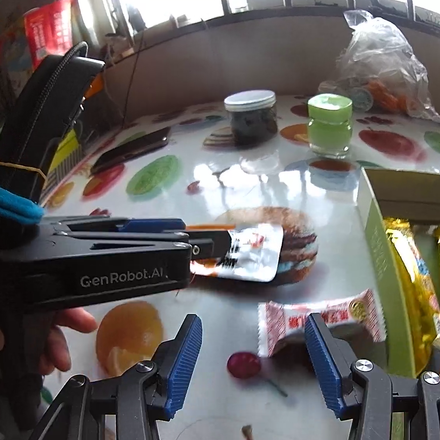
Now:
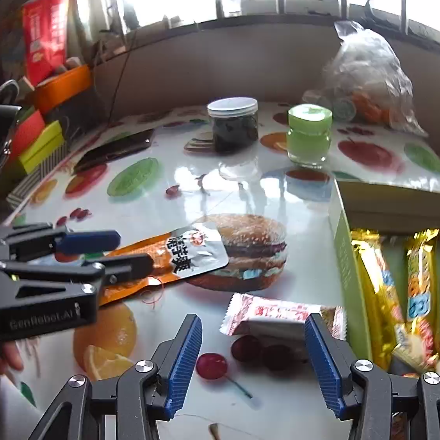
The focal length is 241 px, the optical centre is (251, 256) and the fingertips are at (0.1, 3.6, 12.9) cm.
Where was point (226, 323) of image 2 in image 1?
[260, 320]
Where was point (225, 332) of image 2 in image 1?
[260, 329]
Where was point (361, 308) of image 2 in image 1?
[400, 298]
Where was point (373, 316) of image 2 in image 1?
[411, 306]
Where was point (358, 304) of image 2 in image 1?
[396, 295]
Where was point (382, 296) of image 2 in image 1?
[419, 285]
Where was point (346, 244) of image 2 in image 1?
[379, 234]
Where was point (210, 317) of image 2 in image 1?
[244, 313]
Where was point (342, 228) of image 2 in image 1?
[374, 217]
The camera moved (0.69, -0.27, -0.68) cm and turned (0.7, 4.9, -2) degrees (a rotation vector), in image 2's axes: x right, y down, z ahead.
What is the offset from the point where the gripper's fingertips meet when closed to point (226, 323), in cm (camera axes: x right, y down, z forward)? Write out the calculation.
Match in image 1: (260, 320)
Lens distortion: too large to triangulate
Depth: about 14.1 cm
Right of the camera = (x - centre x) * depth / focal length = (226 - 251) * 14.1 / 241 = -1.5 cm
Down from the camera = (y - centre y) * depth / focal length = (323 - 256) * 14.1 / 241 = 3.9 cm
From the fingertips = (right, down, depth) - fingertips = (-1.5, 3.9, 14.1) - (0.1, 3.6, 12.9) = (-1.6, 0.3, 1.2) cm
Between the fingers? maybe
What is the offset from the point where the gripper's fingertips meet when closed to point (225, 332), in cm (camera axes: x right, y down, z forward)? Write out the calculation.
Match in image 1: (260, 329)
Lens distortion: small
Without the rotation = (260, 329) rotated by (-0.7, -4.9, 2) degrees = (237, 332)
Shift in x = 237 - 225 = 12 px
Pixels from centre = 237 - 251 = -14 px
Depth = (focal length * move right - pixels from centre * move ahead) / shift = (241 * 0.69 - (-14) * (-0.68)) / 12 = (166.29 - 9.52) / 12 = 156.77 / 12 = 13.1 cm
Right of the camera = (x - centre x) * depth / focal length = (225 - 251) * 13.1 / 241 = -1.4 cm
Down from the camera = (y - centre y) * depth / focal length = (332 - 256) * 13.1 / 241 = 4.1 cm
From the fingertips = (right, down, depth) - fingertips = (-1.4, 4.1, 13.1) - (0.1, 3.6, 12.9) = (-1.5, 0.5, 0.2) cm
Between the fingers? yes
